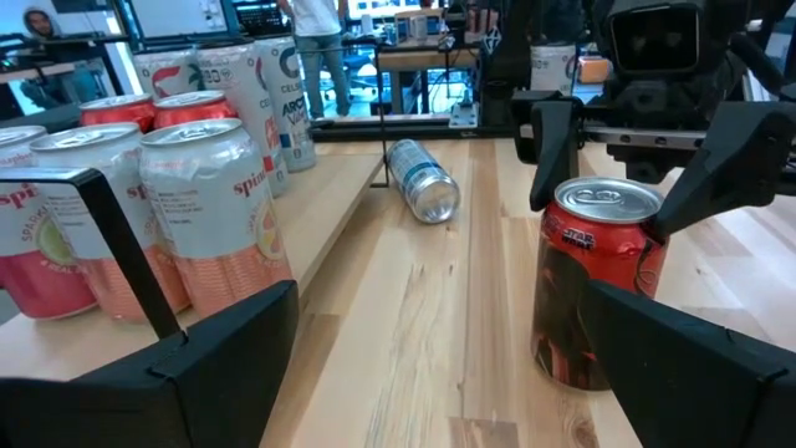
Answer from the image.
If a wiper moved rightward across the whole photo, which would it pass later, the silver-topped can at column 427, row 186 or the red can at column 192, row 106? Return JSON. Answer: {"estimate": "the silver-topped can"}
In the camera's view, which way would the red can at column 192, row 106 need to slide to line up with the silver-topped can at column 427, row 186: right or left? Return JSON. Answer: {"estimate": "right"}
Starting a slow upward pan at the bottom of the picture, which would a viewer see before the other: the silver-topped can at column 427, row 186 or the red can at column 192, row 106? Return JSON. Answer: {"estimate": "the silver-topped can"}
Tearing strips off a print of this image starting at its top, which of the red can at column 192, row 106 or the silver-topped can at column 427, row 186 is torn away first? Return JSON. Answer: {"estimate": "the red can"}
